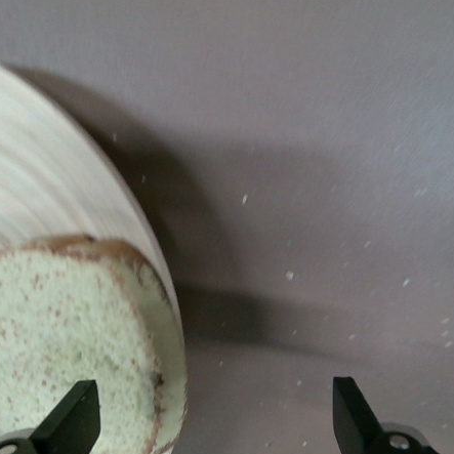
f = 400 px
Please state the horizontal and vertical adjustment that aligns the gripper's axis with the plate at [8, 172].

It's 103 mm left and 89 mm up.

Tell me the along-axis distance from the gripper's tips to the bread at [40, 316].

That'd be 19 mm.

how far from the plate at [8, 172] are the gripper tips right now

I estimate 142 mm.

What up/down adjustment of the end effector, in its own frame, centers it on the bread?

That's 24 mm up, gripper frame.

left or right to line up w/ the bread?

Left.

